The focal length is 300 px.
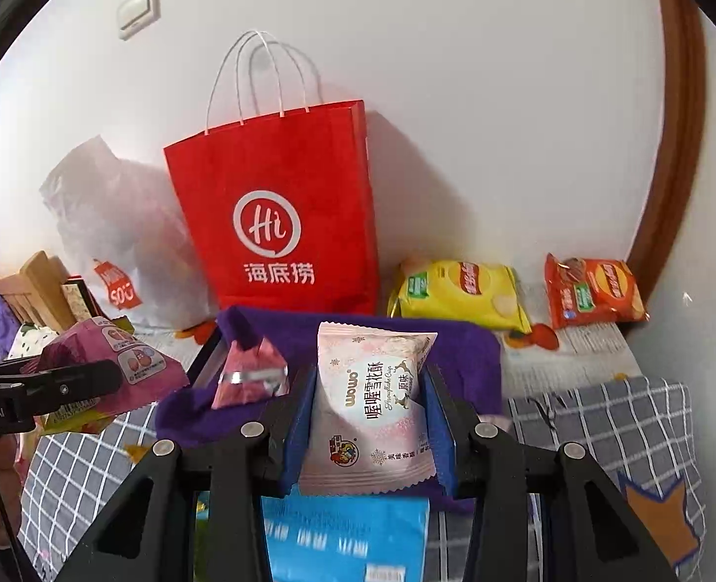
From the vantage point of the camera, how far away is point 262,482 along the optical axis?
0.209 feet

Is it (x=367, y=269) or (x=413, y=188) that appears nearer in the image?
(x=367, y=269)

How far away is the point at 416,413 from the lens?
0.10 meters

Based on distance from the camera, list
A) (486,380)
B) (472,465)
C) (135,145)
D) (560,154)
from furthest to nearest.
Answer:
(135,145) → (560,154) → (486,380) → (472,465)

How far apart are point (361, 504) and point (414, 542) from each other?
0.155ft

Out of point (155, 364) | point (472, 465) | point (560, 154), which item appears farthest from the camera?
point (560, 154)

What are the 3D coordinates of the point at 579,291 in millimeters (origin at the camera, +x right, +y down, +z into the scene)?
(318, 0, 353)

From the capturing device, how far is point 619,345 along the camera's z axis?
316 mm

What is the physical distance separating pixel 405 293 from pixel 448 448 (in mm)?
311

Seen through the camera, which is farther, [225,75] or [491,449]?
[225,75]

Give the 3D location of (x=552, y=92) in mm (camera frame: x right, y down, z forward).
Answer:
(244, -255, 265)

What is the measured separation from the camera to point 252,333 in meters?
0.40

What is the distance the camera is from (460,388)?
0.30 meters

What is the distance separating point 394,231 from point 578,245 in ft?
1.01

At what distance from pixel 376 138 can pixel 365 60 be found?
105 mm

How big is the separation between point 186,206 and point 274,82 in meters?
0.19

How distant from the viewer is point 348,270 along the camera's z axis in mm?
343

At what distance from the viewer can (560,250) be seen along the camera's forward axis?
40.8 cm

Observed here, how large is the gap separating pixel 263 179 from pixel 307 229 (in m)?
0.07

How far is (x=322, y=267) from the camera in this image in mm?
348

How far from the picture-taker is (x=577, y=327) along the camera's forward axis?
35.7 centimetres

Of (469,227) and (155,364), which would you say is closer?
(155,364)

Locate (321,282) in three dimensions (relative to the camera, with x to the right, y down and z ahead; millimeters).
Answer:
(-43, -11, 360)
